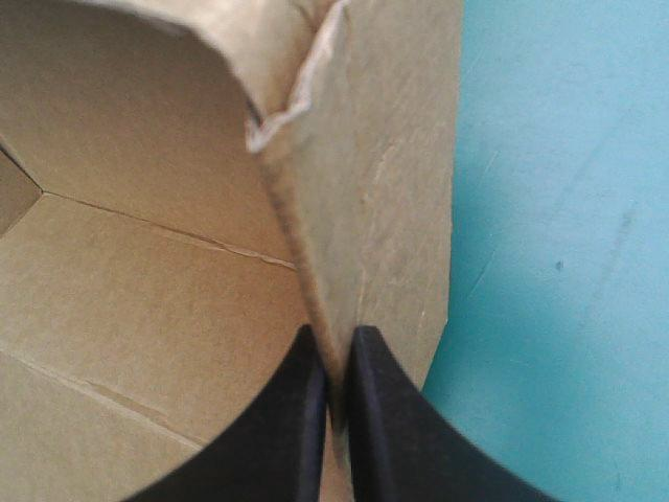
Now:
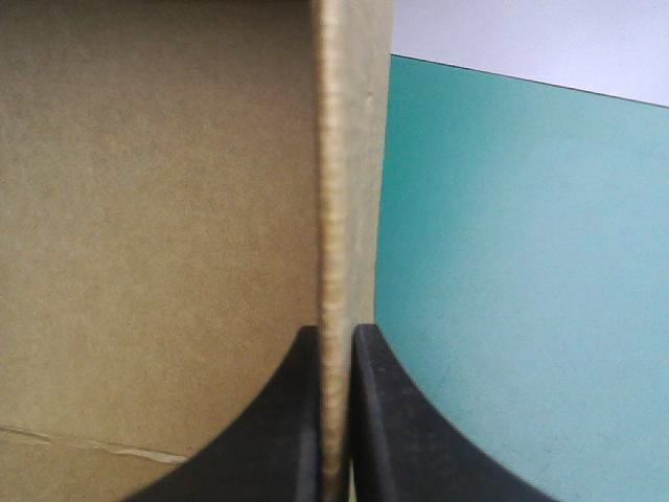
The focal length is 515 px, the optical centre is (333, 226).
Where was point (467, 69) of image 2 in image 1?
out of view
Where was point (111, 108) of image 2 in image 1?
out of view
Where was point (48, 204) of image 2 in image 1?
out of view
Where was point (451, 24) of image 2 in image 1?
out of view
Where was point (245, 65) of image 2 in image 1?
out of view
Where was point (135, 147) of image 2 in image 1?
out of view
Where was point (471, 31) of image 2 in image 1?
out of view
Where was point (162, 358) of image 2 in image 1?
out of view
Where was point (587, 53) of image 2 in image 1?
out of view
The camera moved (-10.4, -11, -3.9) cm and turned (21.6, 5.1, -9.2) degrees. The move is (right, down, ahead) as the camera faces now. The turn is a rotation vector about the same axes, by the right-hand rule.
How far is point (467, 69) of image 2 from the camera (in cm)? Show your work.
Same point in image 1: out of view, so can't triangulate
Estimated depth ≈ 53.5 cm
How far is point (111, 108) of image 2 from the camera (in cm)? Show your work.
Same point in image 1: out of view, so can't triangulate
Estimated depth ≈ 18.0 cm
